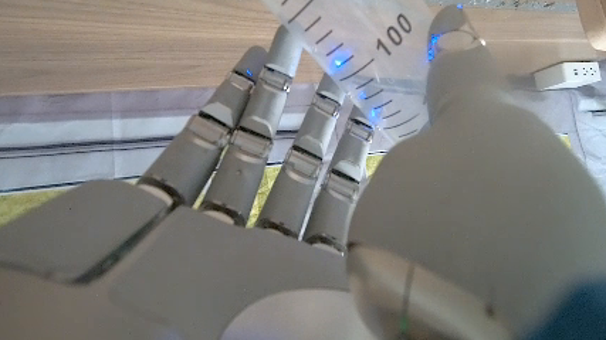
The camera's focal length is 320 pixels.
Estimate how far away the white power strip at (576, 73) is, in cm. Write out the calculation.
True size ≈ 15.3 cm
Opposite edges: (535, 78), (599, 71)
Size in the image = √((599 - 535)² + (78 - 71)²) = 64 px
Distance from the camera = focal length · true size / size in the image = 320 · 15.3 / 64 = 76.5 cm
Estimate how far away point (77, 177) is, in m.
0.439
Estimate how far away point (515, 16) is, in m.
0.443
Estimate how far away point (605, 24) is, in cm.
26.9
